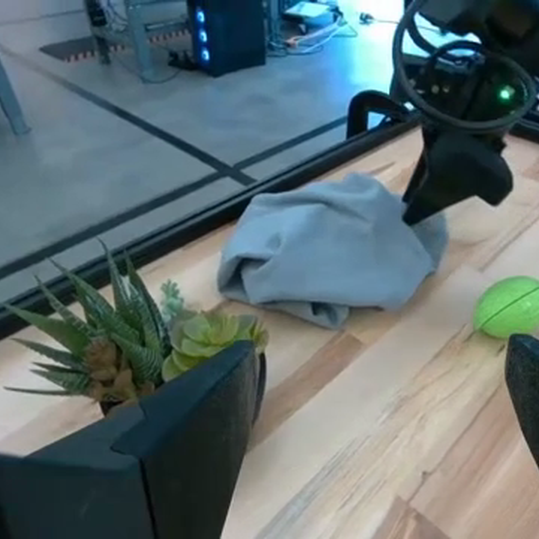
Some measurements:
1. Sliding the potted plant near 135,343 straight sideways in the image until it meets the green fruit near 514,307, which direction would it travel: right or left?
right
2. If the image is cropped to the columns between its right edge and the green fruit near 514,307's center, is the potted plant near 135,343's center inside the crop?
no
